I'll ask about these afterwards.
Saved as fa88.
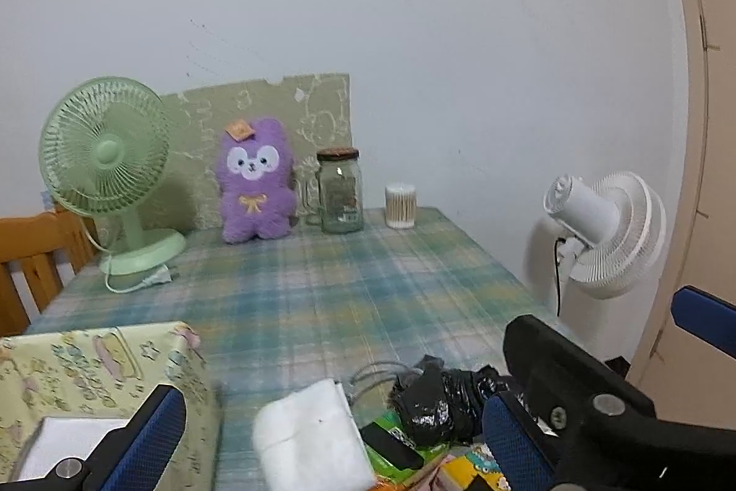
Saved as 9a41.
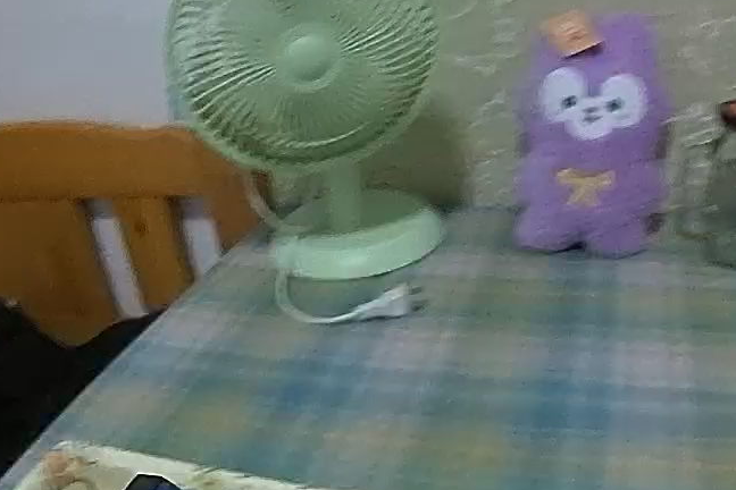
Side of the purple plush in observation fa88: left.
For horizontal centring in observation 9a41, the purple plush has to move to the left.
